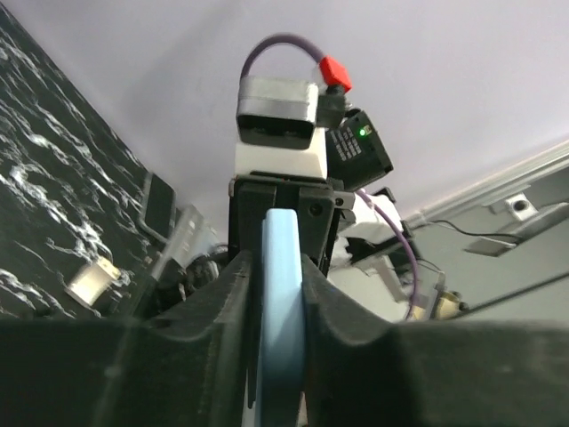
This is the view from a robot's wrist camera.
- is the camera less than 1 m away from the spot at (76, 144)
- yes
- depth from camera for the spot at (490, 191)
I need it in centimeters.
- It's roughly 74.4 cm from the lens.
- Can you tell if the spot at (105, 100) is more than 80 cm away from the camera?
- no
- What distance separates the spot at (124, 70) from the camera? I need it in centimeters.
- Its depth is about 64.3 cm.
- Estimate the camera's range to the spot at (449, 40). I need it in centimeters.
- 59.5 cm, roughly.
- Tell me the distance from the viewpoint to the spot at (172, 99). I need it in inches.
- Around 26.3 in.
